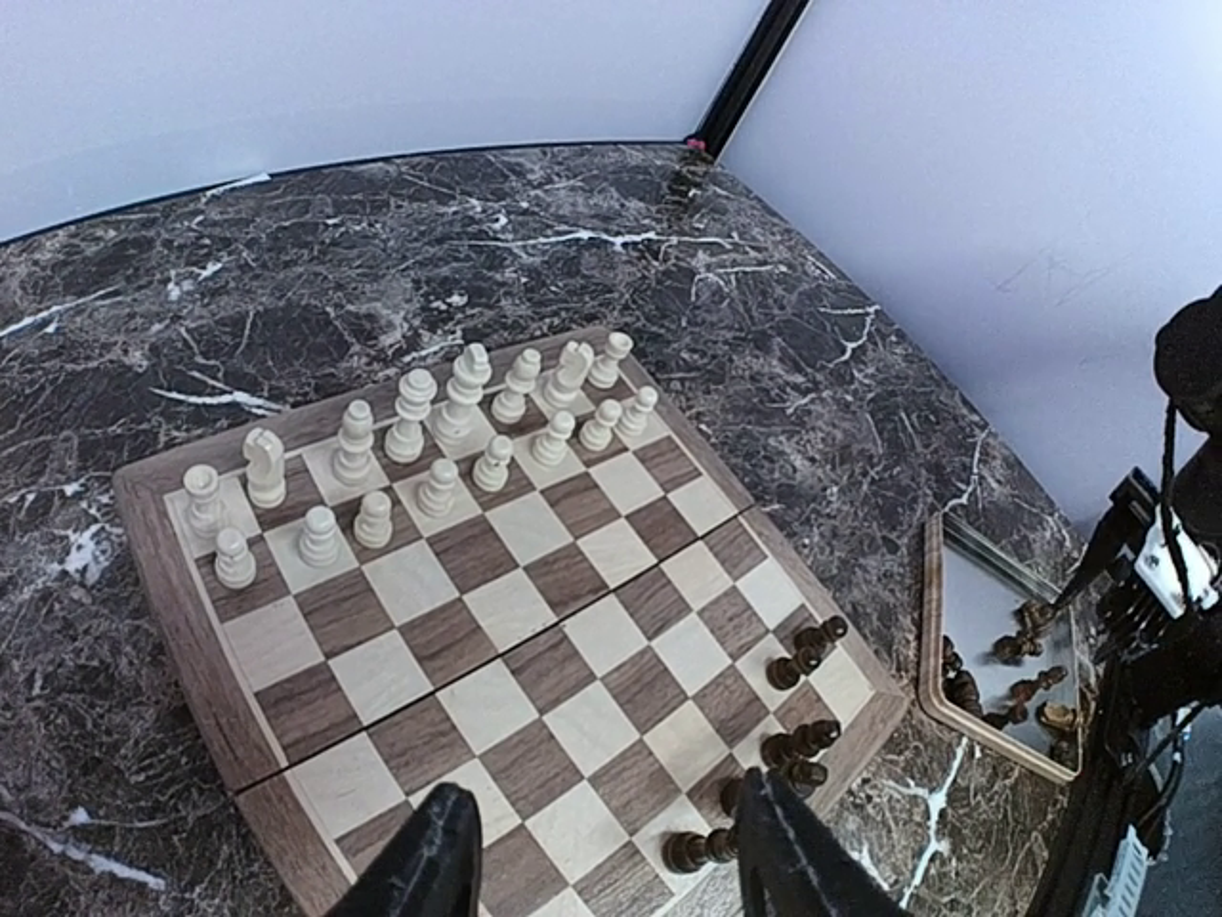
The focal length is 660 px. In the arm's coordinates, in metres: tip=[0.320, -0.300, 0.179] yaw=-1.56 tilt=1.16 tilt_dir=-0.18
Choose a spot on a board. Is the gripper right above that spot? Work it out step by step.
Board: pixel (554, 648)
Going straight down, the gripper lands at: (439, 870)
Error right in the picture ≈ 0.035 m
Error up in the picture ≈ 0.092 m
Picture right, in the arm's axes = (cos(yaw), sin(yaw)) = (cos(-1.56), sin(-1.56)) = (0.011, -1.000)
Picture up, in the arm's axes = (-sin(yaw), cos(yaw)) = (1.000, 0.011)
Move = error right × picture right + error up × picture up = 0.035 × (0.011, -1.000) + 0.092 × (1.000, 0.011) = (0.092, -0.034) m
Target = tip + move = (0.320, -0.300) + (0.092, -0.034) = (0.412, -0.334) m
Length of the move = √(0.092² + (-0.034)²) = 0.098 m
Lined up (within 0.02 m)? 0.098 ≥ 0.02, so no
